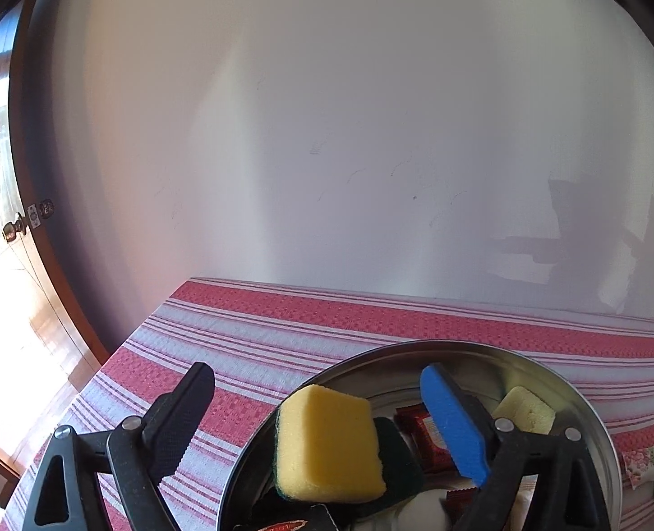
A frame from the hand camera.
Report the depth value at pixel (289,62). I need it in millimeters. 265 mm
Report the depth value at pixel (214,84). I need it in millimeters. 294 mm
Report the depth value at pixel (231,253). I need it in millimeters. 420 mm
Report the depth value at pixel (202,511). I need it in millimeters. 152 mm
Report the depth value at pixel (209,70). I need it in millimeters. 283 mm
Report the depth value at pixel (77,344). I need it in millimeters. 527 mm
